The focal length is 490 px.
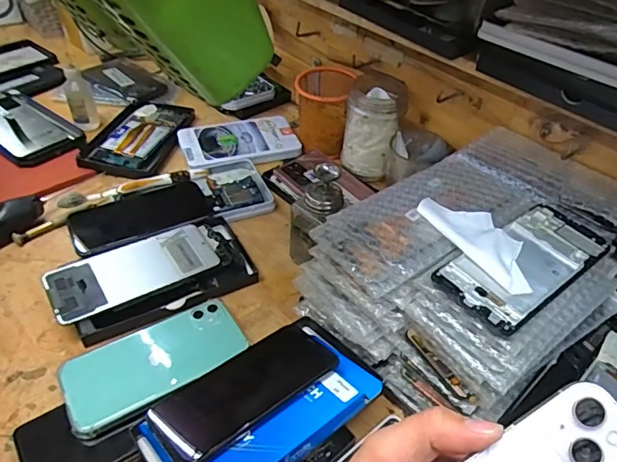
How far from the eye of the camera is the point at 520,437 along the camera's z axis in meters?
0.229

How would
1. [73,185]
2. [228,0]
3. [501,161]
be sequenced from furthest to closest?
[73,185]
[501,161]
[228,0]

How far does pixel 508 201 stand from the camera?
0.446 metres

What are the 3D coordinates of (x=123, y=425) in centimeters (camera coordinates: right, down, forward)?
(-14.6, 15.4, 39.8)

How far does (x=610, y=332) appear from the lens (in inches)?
16.50

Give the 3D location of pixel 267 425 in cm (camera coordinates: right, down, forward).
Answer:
(-2.9, 14.0, 35.9)

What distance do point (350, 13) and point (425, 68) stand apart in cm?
10.9

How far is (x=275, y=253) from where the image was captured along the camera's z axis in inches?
21.92

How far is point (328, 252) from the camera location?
0.415m

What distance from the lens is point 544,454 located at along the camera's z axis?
224 millimetres

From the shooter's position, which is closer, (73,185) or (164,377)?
(164,377)

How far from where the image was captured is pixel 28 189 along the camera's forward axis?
2.000 feet

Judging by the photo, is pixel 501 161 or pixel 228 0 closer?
pixel 228 0

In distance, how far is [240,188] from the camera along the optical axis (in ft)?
2.028

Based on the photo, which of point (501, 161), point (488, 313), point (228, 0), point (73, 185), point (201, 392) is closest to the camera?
point (228, 0)

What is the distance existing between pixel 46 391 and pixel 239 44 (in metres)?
0.330

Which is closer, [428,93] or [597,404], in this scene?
[597,404]

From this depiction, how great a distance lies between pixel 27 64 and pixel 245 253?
522 mm

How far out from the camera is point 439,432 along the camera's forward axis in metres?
0.237

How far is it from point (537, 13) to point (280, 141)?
0.382m

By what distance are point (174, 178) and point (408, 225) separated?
32.3cm

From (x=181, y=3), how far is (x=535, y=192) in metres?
0.353

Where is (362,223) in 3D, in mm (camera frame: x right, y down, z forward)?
(46, -6, 414)
